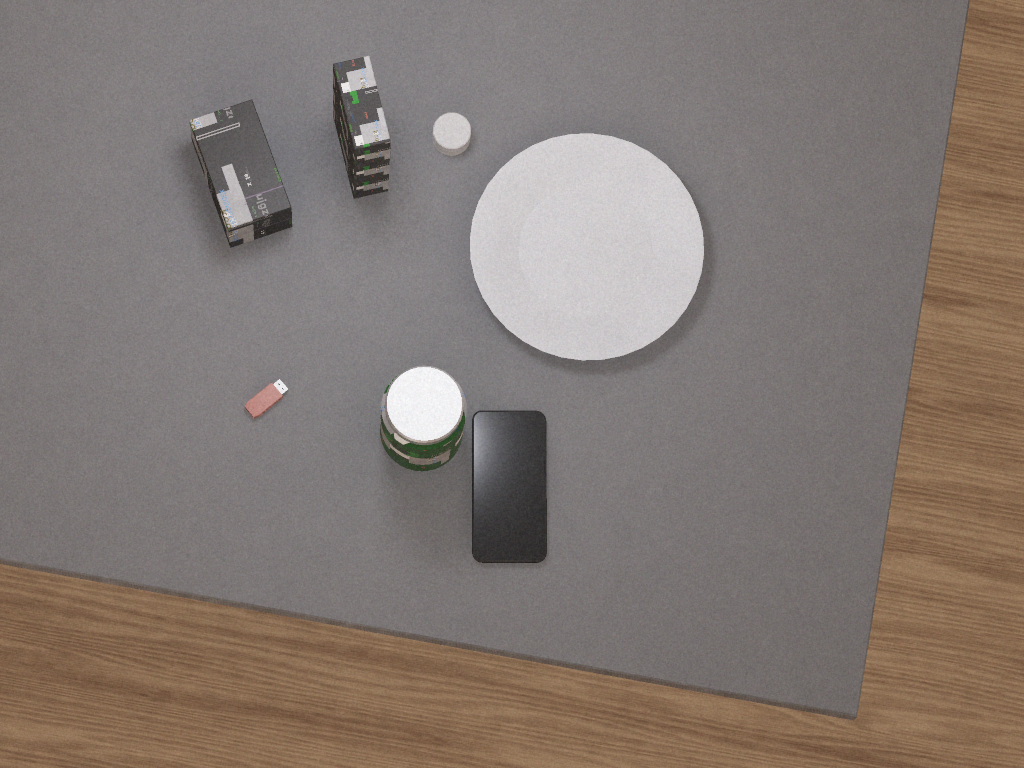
How far does the camera sit from the cylinder located at column 451, row 134?
3.9 m
whether point column 621, row 201 is farther from the viewer than point column 997, row 484
No
Tell me the distance from the camera to the phone located at column 509, row 486.
3.9 m
What is the depth value of the box located at column 241, row 173?
3.9 m
What's the depth of point column 574, row 345 in this frame?
3.9 m
